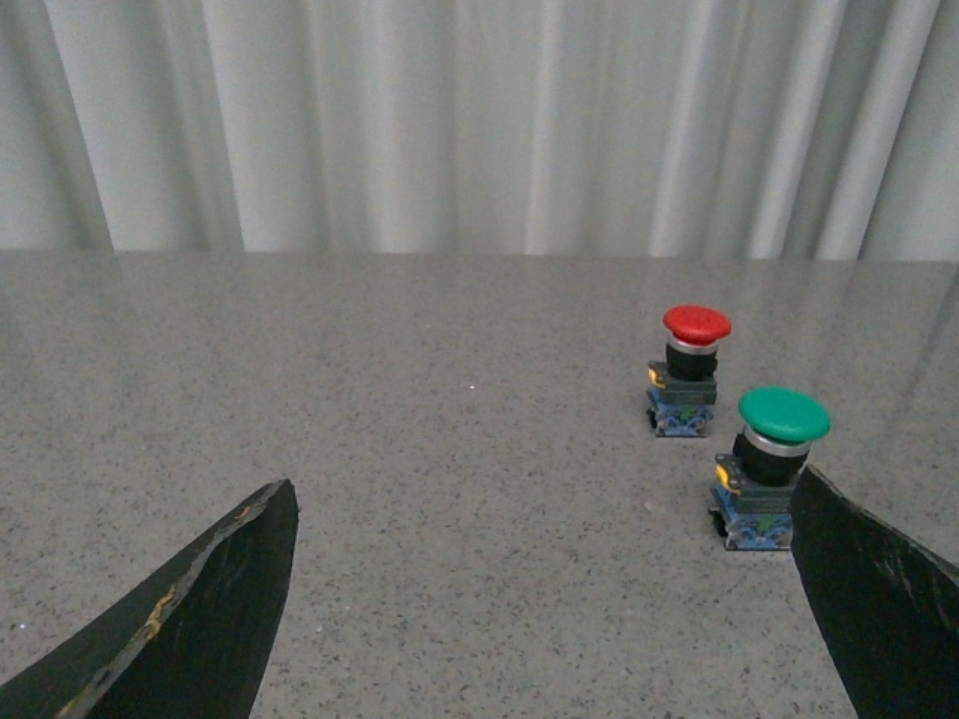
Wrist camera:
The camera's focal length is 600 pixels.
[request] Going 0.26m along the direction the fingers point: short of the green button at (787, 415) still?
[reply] No
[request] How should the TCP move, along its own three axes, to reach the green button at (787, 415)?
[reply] 12.7cm to the right, 8.0cm down, 13.9cm forward
